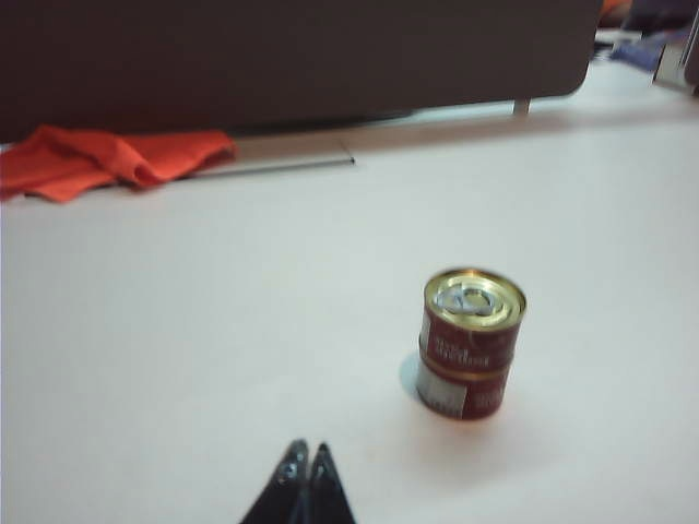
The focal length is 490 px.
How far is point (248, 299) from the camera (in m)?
0.39
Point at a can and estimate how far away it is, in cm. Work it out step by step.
Location: (474, 306)
Edges: (445, 414), (482, 270)
Apparent size = √((482 - 445)² + (414 - 270)²) = 149 px
Actual size ≈ 8.5 cm
Distance = focal length × actual size / apparent size = 490 × 8.5 / 149 = 28.0 cm
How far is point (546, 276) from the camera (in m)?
0.41
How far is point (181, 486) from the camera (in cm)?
25.4
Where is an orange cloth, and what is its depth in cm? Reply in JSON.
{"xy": [59, 163], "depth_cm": 59.9}
